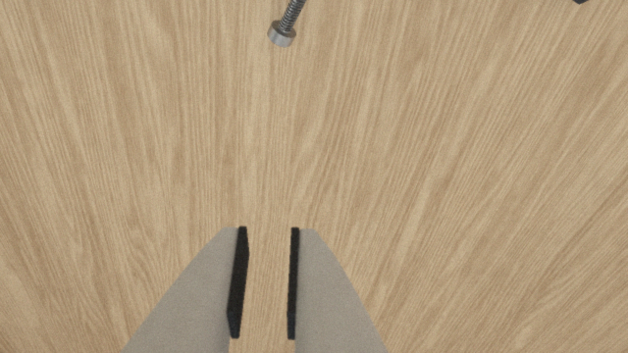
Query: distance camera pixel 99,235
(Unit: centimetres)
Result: 33.0 cm.
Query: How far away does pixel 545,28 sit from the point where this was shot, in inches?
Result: 8.3 in.
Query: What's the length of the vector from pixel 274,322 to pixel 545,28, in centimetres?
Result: 29.1 cm.
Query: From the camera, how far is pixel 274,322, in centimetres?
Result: 40.1 cm.
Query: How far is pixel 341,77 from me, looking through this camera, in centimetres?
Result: 23.3 cm.
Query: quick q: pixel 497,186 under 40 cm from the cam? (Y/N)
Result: Y.
